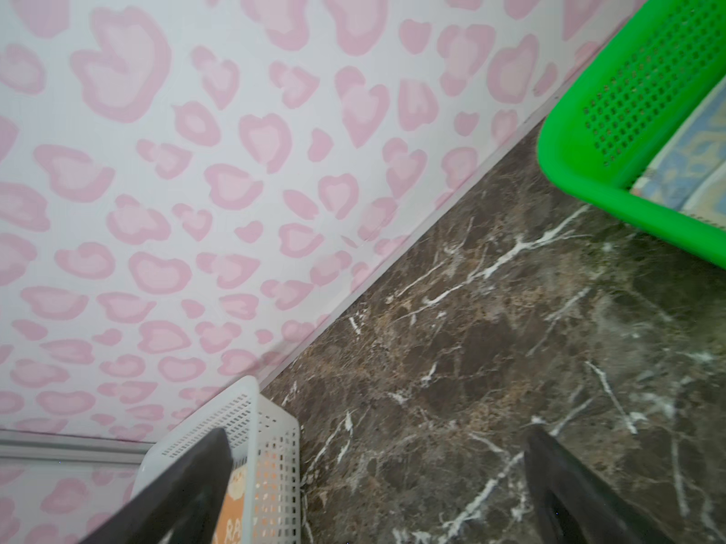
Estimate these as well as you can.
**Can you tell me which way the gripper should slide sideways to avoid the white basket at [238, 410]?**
Right.

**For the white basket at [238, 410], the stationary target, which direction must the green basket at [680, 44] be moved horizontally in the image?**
Left.

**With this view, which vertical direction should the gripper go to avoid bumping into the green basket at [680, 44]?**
Down.

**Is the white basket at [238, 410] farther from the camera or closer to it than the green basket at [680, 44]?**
Farther.

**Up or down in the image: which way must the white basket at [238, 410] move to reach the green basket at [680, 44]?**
Up.

